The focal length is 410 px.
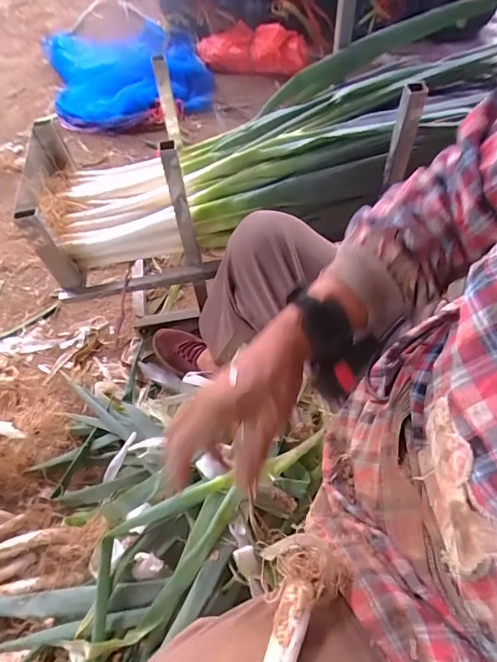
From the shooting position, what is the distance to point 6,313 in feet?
3.070

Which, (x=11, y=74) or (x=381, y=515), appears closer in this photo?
(x=381, y=515)

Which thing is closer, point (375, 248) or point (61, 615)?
point (375, 248)

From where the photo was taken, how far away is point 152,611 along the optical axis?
53.8 centimetres

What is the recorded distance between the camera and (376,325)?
35.2cm

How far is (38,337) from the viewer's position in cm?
90.0

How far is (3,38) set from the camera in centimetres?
147.3

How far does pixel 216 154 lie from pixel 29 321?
1.858 ft

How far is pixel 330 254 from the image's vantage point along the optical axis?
518 mm

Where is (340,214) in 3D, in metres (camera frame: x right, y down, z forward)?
(0.156, -0.197, 0.687)

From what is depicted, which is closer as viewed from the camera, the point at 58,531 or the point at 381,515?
the point at 381,515

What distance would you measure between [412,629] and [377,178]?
0.569 meters

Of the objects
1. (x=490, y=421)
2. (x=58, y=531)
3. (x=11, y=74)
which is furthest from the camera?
(x=11, y=74)

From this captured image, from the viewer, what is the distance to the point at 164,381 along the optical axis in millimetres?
817

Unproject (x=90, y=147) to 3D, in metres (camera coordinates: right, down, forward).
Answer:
(-0.469, -0.544, 1.204)

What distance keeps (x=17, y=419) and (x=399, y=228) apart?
640mm

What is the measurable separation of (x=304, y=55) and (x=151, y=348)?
2.406ft

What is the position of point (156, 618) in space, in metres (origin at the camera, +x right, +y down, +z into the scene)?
(-0.123, 0.382, 0.540)

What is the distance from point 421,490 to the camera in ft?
1.007

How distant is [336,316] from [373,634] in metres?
0.229

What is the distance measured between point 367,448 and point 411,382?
8.2cm

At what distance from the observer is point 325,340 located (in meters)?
0.347

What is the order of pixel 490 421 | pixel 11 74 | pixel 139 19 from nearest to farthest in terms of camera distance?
pixel 490 421, pixel 139 19, pixel 11 74
